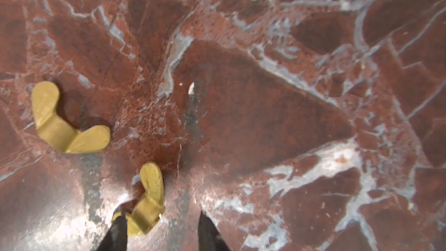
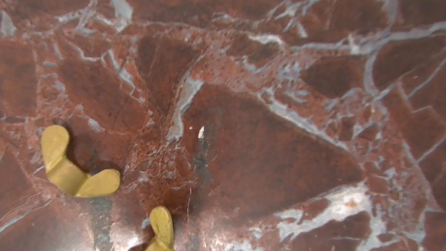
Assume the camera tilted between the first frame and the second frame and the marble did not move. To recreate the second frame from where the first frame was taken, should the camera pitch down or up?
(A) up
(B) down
A
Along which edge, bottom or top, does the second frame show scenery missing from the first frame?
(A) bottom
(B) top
B
